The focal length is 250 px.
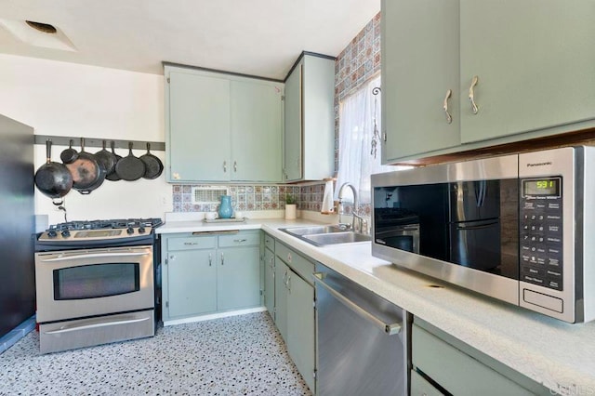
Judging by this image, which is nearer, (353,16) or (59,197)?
(353,16)

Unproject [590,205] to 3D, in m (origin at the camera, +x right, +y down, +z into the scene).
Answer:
(0.55, 0.01, 0.48)

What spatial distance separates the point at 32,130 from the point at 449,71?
3337 mm

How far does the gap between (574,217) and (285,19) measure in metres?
2.00

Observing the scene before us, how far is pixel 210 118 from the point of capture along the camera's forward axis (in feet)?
8.42

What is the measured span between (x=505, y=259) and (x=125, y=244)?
2.37 m

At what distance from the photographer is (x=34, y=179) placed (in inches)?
93.5

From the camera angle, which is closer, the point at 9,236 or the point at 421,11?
the point at 421,11

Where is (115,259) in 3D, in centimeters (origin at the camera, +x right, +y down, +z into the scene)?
(-144, 49, 201)

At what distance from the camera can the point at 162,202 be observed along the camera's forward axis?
2.72 meters

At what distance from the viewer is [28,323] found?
86.4 inches

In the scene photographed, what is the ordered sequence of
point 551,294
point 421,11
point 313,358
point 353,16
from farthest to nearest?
1. point 353,16
2. point 313,358
3. point 421,11
4. point 551,294

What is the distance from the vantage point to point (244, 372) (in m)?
1.67

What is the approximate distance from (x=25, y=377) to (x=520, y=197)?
8.96 feet

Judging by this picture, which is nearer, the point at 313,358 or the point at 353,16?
the point at 313,358

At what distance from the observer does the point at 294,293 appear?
1.63 meters

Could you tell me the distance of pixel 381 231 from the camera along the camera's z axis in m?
0.99

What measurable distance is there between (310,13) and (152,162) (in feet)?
6.83

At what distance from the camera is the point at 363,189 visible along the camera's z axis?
6.35ft

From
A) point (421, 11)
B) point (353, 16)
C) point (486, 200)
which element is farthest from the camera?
point (353, 16)

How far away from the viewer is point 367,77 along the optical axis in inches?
74.3

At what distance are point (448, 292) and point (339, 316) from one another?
1.75 ft

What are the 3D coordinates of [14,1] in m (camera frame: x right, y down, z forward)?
(-1.83, -1.27, 1.64)
